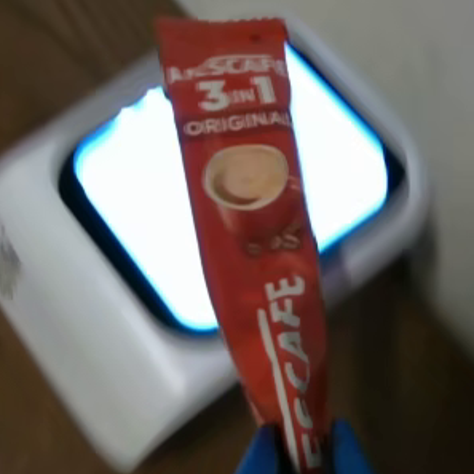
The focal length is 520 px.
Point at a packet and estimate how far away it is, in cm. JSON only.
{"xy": [224, 56], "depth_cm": 11.9}
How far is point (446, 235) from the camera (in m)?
0.217
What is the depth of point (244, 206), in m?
0.102
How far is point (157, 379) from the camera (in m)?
0.125
